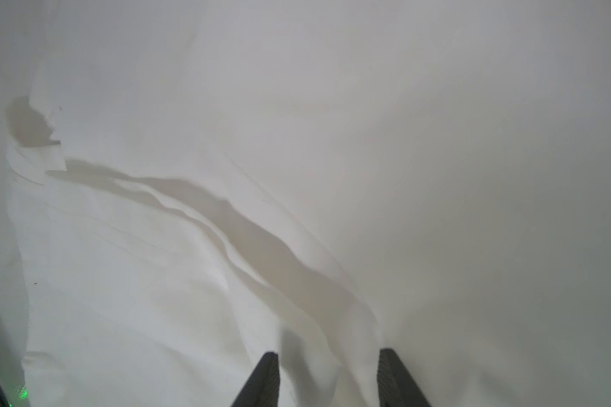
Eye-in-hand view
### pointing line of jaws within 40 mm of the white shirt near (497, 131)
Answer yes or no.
No

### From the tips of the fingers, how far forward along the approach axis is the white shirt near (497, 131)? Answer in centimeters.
3 cm

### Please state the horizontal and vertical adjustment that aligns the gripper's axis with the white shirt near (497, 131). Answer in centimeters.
Right by 6 cm and up by 7 cm

